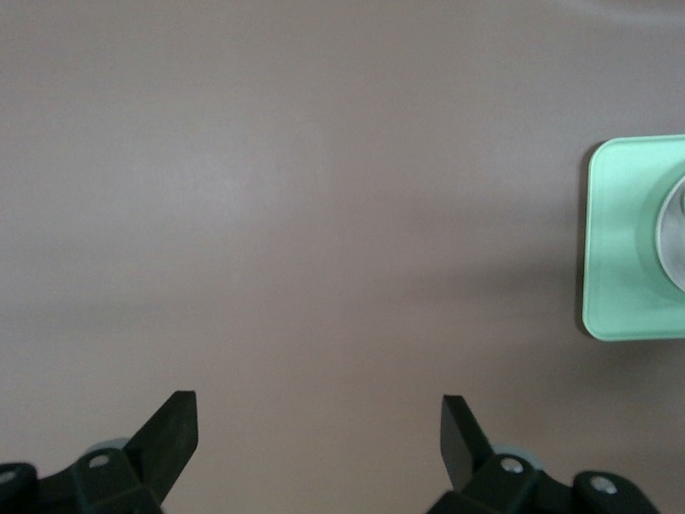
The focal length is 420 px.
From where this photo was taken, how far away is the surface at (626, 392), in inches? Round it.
That's 23 inches.
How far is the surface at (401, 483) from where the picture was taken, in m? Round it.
The surface at (401, 483) sits about 0.61 metres away.
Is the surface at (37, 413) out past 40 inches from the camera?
no
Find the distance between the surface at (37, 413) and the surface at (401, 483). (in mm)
Straight line: 553 millimetres.
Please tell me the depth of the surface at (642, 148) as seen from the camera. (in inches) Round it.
Roughly 21 inches from the viewpoint.
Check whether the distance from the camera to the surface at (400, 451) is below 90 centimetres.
yes
